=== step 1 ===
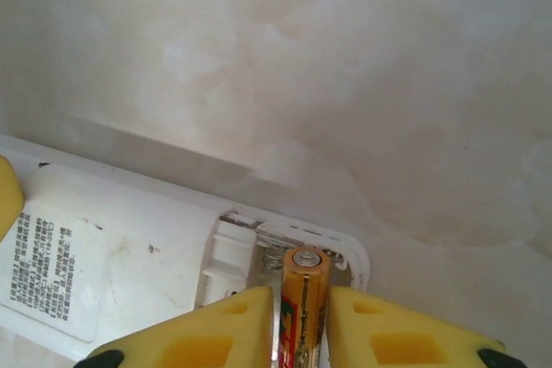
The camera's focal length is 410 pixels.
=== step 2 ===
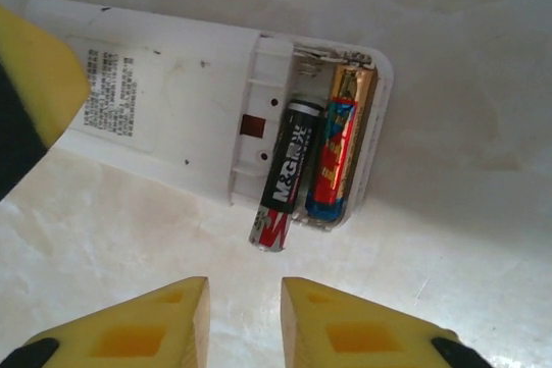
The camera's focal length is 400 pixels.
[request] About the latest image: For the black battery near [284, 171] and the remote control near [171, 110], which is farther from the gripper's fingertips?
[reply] the remote control
